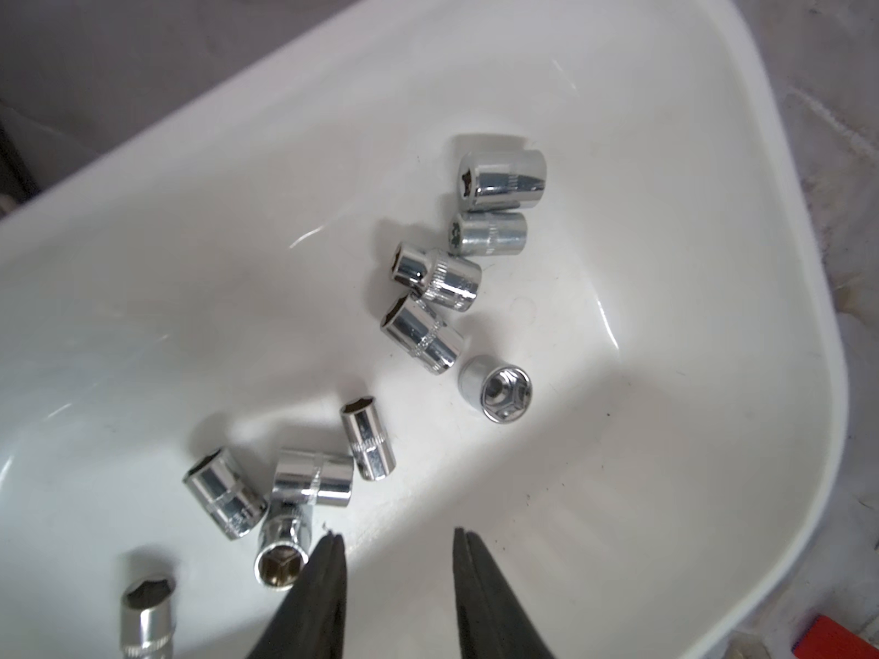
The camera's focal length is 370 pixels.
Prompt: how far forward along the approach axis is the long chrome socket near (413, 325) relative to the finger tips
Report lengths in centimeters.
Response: About 4.6 centimeters.

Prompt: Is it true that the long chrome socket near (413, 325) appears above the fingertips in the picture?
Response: Yes.

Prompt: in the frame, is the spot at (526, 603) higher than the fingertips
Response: No.

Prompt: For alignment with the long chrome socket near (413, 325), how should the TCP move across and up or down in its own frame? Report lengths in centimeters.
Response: Right: 0.4 centimeters, up: 3.9 centimeters.

